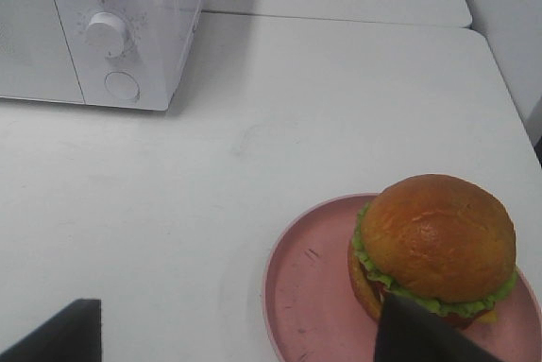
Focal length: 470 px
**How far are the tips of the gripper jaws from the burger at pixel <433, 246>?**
8.6 inches.

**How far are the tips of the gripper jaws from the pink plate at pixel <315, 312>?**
10.6 inches.

